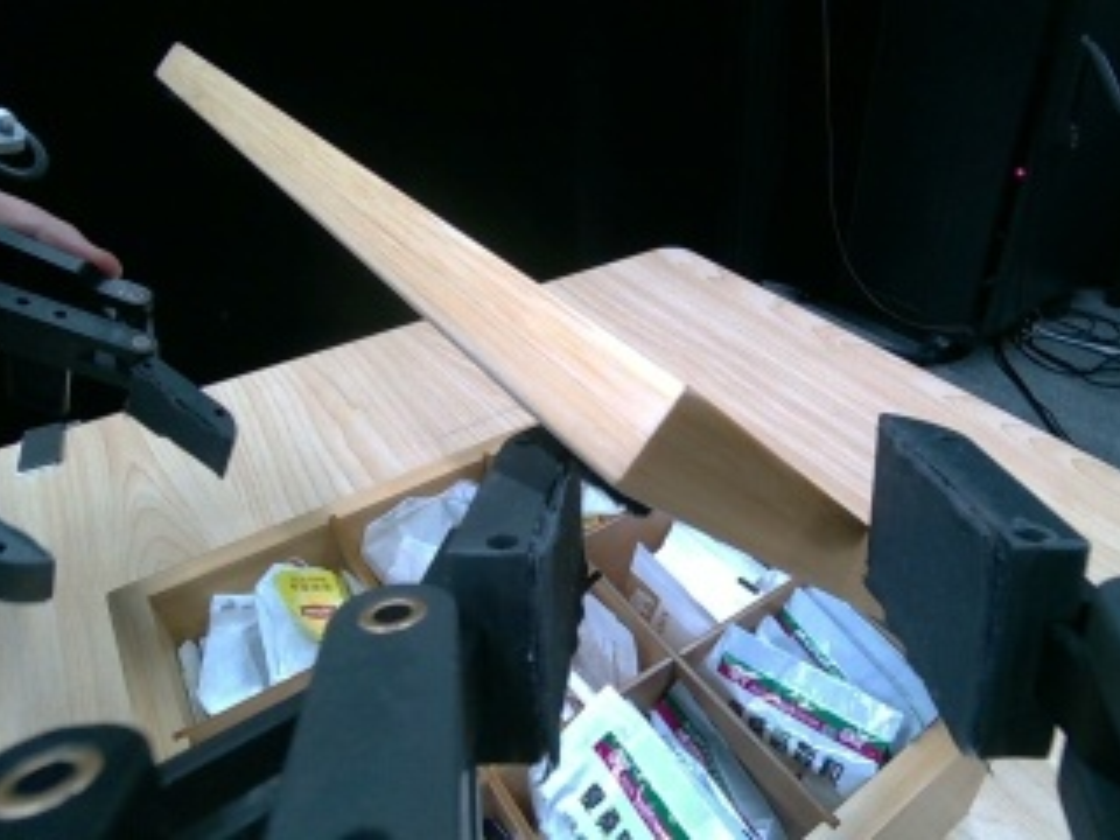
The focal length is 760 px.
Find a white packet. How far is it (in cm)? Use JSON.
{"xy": [236, 677], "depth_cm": 26.4}
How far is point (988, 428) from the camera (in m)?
0.491
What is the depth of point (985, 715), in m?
0.076
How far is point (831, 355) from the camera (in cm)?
56.4
